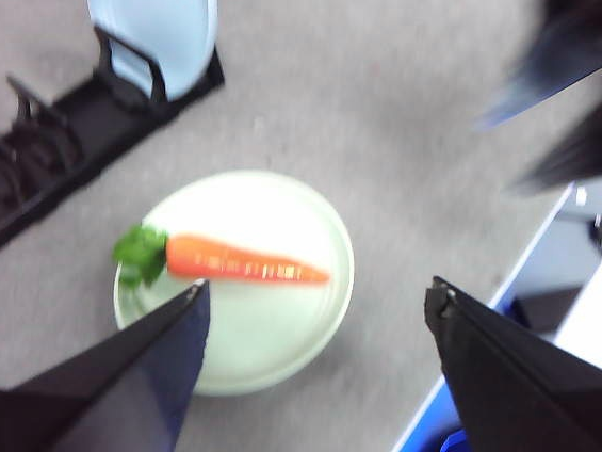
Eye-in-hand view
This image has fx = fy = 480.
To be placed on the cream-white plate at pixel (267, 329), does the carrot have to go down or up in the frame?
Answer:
down
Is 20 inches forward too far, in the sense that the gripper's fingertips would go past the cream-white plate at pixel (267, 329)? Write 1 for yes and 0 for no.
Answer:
1
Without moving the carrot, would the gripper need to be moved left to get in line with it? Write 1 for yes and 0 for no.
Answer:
1
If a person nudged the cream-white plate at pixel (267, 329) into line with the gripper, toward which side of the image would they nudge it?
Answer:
right
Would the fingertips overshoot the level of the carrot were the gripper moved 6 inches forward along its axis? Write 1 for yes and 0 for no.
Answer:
0
